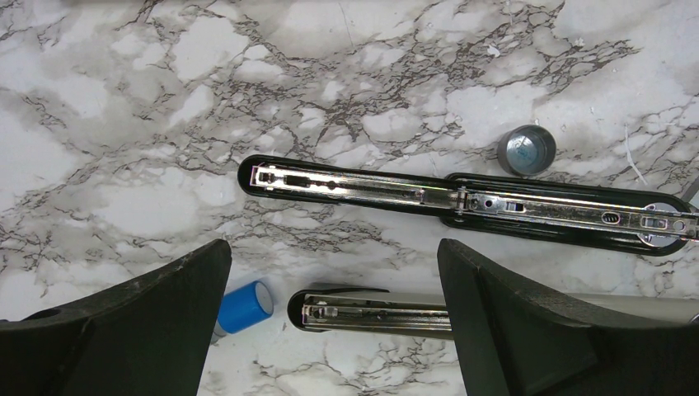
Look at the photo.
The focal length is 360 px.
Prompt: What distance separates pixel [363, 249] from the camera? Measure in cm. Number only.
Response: 25.3

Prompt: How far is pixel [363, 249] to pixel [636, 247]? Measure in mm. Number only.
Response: 177

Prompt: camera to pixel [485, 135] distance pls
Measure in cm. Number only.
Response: 24.1

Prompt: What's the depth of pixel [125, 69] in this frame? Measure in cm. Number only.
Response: 26.3

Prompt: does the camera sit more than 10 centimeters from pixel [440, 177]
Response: Yes

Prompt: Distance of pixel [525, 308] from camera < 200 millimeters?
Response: Yes

